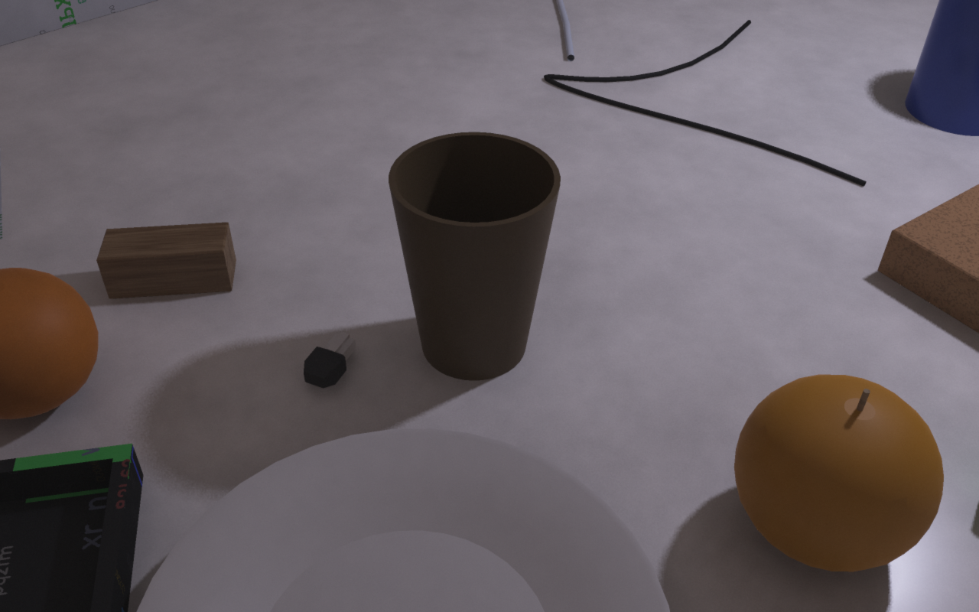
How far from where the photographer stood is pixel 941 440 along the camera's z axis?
0.46 metres

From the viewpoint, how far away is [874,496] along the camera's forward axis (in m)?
0.36

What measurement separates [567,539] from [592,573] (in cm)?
1.9

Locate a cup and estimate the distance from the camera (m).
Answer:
[474, 261], 0.423 m

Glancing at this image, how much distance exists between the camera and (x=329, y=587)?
15.32 inches

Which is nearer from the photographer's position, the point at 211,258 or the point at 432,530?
the point at 432,530

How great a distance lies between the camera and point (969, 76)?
25.89 inches

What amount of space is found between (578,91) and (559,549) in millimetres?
422

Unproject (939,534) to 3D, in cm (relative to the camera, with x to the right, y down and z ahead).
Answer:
(20.1, 10.2, 41.8)

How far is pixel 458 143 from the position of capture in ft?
1.53

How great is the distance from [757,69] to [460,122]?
0.26m

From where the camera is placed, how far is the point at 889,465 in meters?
0.36

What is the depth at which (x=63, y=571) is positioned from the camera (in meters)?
0.39

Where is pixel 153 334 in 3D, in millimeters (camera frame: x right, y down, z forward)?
(-183, 16, 510)

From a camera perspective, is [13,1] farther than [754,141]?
Yes

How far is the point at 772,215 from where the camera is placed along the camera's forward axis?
604mm

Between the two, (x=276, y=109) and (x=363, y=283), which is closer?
(x=363, y=283)

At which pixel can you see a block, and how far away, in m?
(167, 260), 0.518 m

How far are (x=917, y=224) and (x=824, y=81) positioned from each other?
0.786 ft
